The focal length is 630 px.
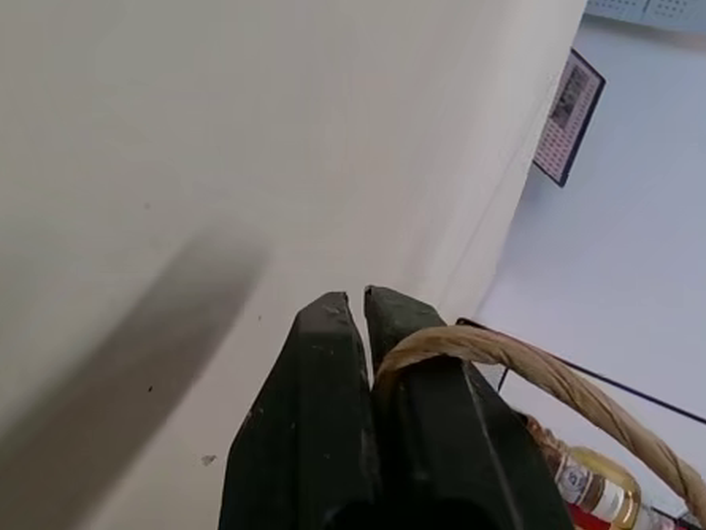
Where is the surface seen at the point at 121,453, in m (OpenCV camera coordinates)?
(-0.035, 0.029, 0.093)

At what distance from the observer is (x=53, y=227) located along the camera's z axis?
0.217ft

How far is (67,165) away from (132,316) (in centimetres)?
2.7

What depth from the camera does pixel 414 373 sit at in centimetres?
7.0

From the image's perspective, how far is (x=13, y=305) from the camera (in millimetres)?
66

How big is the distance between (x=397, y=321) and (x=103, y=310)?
0.04 meters

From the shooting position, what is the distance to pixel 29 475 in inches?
3.05

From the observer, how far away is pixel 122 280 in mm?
80

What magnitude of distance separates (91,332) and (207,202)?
0.084 feet

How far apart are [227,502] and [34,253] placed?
0.110 ft

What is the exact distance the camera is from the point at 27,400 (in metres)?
0.07

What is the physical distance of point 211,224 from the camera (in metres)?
0.10

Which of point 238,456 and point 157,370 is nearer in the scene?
point 238,456

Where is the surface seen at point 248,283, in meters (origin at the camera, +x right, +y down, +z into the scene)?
(-0.019, 0.003, 0.112)

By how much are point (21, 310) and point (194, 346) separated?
0.125 feet

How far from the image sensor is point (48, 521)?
0.08 metres

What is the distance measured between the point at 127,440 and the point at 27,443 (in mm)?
20

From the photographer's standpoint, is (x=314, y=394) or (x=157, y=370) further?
(x=157, y=370)

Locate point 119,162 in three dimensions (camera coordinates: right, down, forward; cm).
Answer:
(-2.8, -1.2, 7.2)

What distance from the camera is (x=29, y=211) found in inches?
2.46

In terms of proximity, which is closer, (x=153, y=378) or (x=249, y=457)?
(x=249, y=457)
